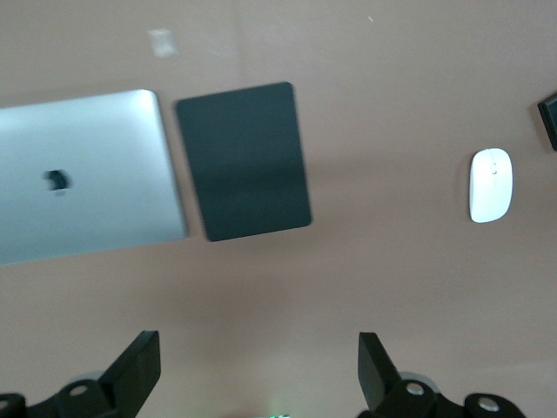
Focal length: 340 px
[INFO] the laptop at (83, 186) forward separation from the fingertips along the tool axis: 30.7 cm.
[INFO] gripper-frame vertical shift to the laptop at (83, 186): Up 7.2 cm.
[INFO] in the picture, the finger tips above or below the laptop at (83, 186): Below.
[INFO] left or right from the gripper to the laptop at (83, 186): Left.
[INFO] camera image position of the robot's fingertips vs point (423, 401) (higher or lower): Higher.
